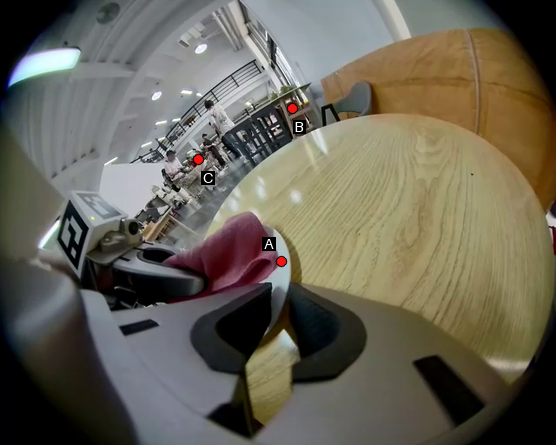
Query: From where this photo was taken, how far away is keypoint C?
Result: approx. 292 centimeters
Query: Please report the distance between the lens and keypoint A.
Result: approx. 13 centimeters
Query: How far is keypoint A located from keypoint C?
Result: approx. 384 centimeters
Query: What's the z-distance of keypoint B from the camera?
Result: approx. 235 centimeters
